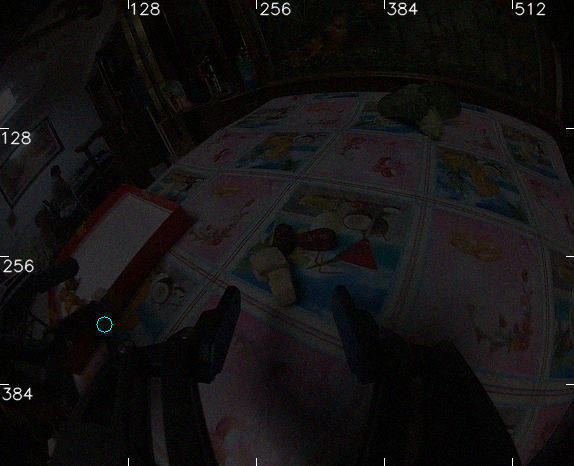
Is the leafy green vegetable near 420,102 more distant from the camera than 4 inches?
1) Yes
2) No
1
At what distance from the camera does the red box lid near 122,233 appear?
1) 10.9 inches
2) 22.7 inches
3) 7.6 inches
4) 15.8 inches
1
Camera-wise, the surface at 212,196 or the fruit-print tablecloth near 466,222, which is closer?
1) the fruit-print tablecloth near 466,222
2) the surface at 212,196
1
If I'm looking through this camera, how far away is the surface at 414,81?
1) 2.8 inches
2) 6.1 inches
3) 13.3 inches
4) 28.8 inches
4
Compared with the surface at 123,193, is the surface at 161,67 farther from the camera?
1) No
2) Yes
2
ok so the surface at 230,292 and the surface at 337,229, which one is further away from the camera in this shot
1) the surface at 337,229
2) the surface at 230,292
1
